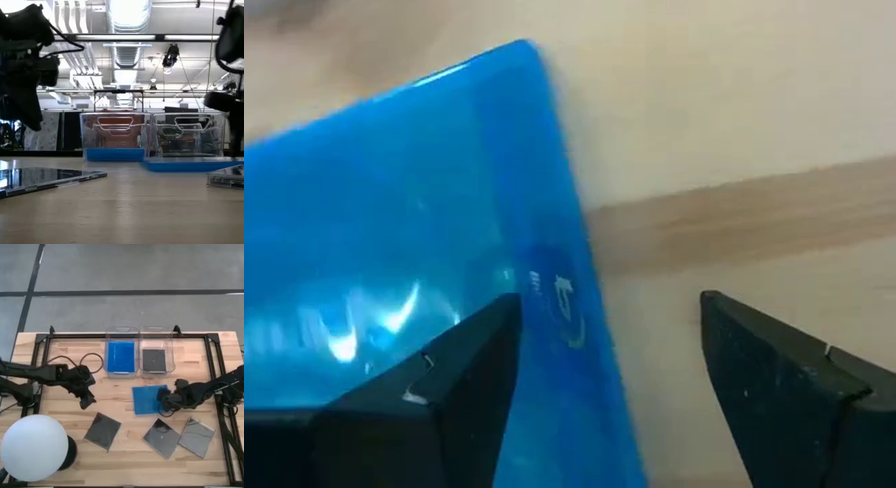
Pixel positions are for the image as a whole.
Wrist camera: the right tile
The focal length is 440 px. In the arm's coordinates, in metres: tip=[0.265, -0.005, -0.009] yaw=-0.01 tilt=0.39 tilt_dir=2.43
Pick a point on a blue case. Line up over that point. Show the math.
Blue case: pixel (377, 257)
Where the gripper would land: (626, 311)
Gap right in the picture ≈ -0.079 m
Gap up in the picture ≈ 0.011 m
Picture right, in the arm's axes = (cos(yaw), sin(yaw)) = (cos(-0.01), sin(-0.01)) = (1.000, -0.010)
Picture up, in the arm's axes = (-sin(yaw), cos(yaw)) = (0.010, 1.000)
Move = gap right × picture right + gap up × picture up = -0.079 × (1.000, -0.010) + 0.011 × (0.010, 1.000) = (-0.079, 0.012) m
New position = tip + move = (0.265, -0.005) + (-0.079, 0.012) = (0.186, 0.007) m
Length of the move = √((-0.079)² + 0.012²) = 0.080 m
Already lined up (within 0.02 m)? 0.080 ≥ 0.02, so no
